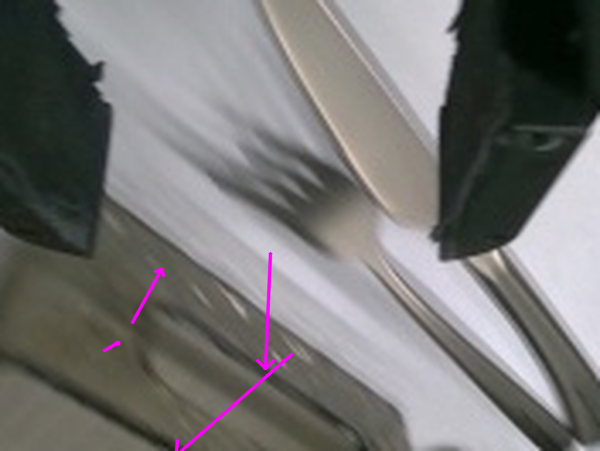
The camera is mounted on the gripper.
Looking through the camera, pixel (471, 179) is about 3.1 in away.
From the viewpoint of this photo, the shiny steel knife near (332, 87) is 7.8 in away.
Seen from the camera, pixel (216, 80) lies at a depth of 7.7 in.
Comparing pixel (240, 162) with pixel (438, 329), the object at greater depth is pixel (438, 329).
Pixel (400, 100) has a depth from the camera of 7.9 in.
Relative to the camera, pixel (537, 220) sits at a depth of 8.9 in.
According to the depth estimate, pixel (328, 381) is 9.2 in from the camera.
